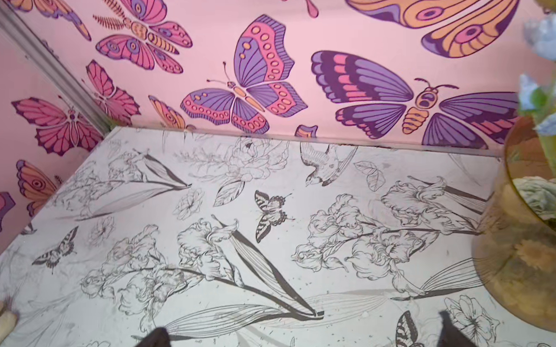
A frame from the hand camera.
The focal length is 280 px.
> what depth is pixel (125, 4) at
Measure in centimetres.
Around 52.1cm
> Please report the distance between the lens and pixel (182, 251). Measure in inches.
Around 18.8in
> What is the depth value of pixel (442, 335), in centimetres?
Around 8.8cm
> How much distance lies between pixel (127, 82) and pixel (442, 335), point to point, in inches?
Around 29.4in
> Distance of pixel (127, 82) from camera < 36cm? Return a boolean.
False
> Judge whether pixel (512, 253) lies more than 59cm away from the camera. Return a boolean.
False
